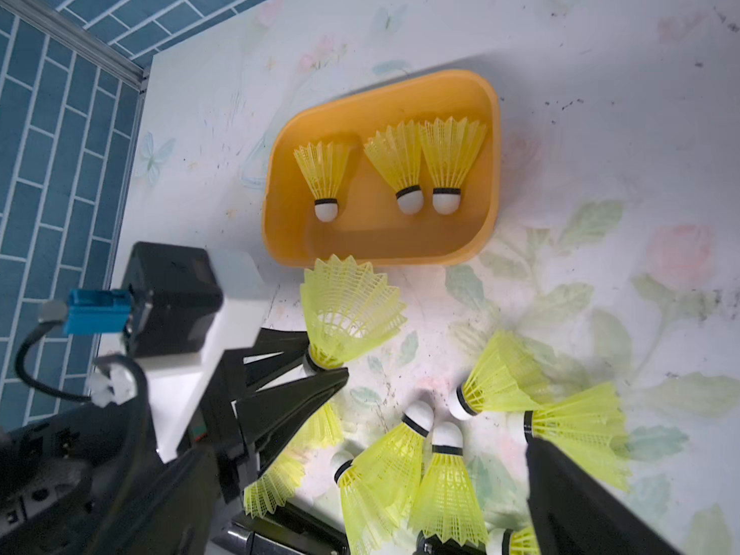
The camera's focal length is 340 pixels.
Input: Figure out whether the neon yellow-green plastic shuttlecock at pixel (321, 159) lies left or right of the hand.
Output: Confirmed: left.
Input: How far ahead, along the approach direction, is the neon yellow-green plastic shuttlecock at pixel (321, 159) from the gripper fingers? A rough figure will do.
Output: Roughly 33cm.
